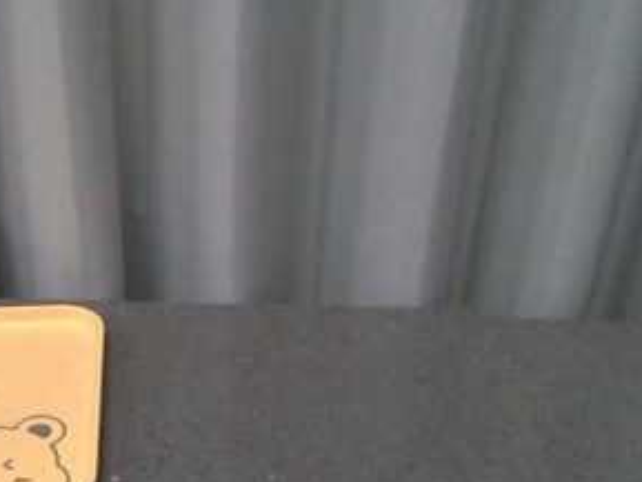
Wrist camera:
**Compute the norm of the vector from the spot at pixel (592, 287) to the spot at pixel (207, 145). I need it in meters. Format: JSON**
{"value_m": 0.324}

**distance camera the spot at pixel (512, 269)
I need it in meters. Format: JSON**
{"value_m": 0.741}

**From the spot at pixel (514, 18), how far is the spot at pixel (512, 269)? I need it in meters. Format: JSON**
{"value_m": 0.195}

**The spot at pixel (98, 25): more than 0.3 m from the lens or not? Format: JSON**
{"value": true}

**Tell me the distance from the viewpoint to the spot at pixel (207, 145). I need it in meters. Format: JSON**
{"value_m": 0.665}

